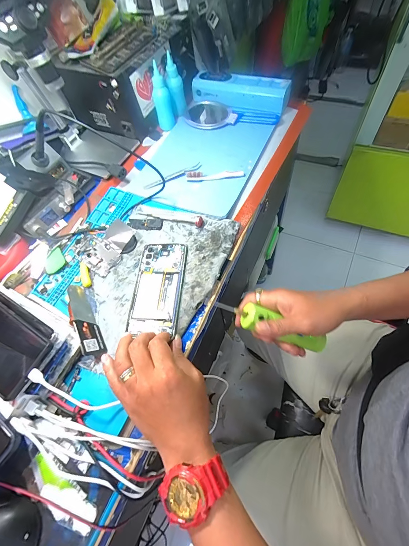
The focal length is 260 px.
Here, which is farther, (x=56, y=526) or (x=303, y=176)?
(x=303, y=176)

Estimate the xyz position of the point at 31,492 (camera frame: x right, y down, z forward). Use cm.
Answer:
(-19.8, 25.1, 29.8)

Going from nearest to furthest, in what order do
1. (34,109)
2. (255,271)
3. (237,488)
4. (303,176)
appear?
(237,488) < (34,109) < (255,271) < (303,176)

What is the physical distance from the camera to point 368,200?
1.128 metres

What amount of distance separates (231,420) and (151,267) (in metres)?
0.837

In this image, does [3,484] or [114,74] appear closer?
[3,484]

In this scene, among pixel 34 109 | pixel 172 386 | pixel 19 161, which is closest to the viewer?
pixel 172 386

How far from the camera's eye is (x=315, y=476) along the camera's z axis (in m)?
0.447

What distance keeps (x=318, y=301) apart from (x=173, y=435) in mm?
229

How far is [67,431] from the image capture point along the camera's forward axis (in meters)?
0.323

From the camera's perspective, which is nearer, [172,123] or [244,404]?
[172,123]

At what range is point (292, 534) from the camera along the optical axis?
1.303 feet

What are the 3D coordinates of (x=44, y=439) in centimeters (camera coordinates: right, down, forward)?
(-19.6, 20.4, 32.0)

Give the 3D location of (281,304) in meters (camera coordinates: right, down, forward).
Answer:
(0.101, 0.041, 0.341)

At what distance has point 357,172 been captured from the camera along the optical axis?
1.039 metres

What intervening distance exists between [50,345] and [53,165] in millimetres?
386

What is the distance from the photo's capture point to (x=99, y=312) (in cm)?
39.6

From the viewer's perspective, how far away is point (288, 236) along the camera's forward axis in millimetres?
1359

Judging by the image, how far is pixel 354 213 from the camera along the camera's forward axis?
1211mm

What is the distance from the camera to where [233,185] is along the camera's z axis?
48.3cm

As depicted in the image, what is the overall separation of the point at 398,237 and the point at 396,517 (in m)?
1.275

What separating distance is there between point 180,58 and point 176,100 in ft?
0.286

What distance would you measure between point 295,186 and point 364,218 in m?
0.465
